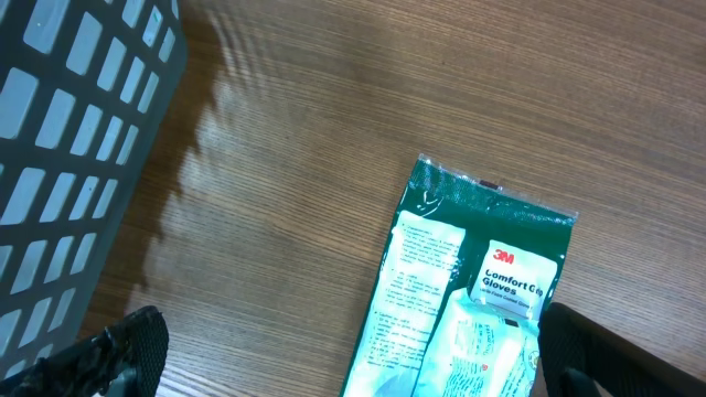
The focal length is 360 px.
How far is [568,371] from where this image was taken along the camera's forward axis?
81 millimetres

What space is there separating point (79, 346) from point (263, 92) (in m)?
0.244

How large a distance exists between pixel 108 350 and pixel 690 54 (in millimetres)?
434

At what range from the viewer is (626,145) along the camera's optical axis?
0.295m

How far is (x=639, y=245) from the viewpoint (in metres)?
0.291

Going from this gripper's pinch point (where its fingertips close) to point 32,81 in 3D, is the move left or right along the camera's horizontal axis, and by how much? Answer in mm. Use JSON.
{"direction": "left", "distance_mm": 124}

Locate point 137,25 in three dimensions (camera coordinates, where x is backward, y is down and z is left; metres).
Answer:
(-0.194, -0.095, 0.119)

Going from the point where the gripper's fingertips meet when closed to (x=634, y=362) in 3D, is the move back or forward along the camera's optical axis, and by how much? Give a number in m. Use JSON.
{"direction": "back", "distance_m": 0.027}

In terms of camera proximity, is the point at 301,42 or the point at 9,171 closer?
the point at 9,171

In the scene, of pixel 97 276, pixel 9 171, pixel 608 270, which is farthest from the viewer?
pixel 608 270

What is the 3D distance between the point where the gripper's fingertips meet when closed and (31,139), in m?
0.155

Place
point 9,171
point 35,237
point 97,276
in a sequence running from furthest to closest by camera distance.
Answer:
point 97,276 > point 35,237 > point 9,171

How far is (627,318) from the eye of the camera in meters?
0.287

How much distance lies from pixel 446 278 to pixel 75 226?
0.243 meters

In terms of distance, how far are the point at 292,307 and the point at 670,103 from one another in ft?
1.164

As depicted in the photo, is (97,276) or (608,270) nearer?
(97,276)

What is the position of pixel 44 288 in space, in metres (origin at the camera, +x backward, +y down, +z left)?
(-0.196, 0.049, 0.171)

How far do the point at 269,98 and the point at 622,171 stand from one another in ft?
0.969

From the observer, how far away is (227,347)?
0.274m

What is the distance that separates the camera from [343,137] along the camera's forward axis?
286mm

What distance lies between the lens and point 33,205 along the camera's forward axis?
164 millimetres

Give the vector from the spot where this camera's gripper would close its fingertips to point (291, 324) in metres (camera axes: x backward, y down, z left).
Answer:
(-0.181, 0.063, 0.048)

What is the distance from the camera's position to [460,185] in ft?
0.926

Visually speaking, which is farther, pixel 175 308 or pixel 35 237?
pixel 175 308

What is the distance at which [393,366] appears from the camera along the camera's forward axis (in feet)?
0.862

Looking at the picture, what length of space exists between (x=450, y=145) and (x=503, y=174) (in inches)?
1.94

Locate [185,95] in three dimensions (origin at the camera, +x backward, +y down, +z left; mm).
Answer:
(-283, -83, 134)
